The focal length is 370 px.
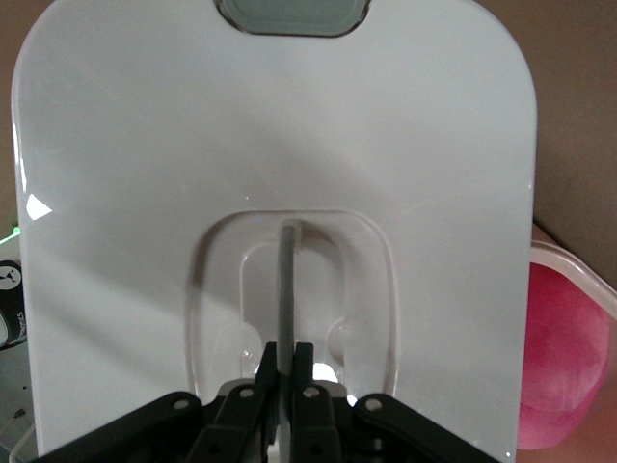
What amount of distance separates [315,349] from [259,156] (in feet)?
0.321

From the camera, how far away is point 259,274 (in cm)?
18.1

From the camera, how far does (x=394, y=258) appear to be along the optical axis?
182 mm

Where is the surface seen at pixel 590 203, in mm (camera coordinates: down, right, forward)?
(-31, 266, 353)

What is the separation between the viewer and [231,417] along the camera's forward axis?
103mm

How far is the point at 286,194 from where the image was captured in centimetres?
17.5

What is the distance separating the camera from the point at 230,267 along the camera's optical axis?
18.1 cm

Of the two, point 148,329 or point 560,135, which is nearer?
point 148,329

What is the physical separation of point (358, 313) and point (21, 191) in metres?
0.163

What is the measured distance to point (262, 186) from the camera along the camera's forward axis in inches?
6.83

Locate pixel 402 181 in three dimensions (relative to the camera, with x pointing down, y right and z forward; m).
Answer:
(-0.025, 0.043, 0.176)

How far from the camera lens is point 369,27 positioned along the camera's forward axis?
0.163 metres

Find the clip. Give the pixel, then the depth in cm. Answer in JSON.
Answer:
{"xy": [289, 14], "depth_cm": 15.9}

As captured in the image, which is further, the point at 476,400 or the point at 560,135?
the point at 560,135

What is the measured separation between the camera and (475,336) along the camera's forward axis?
18.5 cm

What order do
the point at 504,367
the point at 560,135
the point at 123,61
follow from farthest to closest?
the point at 560,135, the point at 504,367, the point at 123,61

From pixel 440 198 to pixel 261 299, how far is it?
0.098m

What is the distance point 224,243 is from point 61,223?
2.86 inches
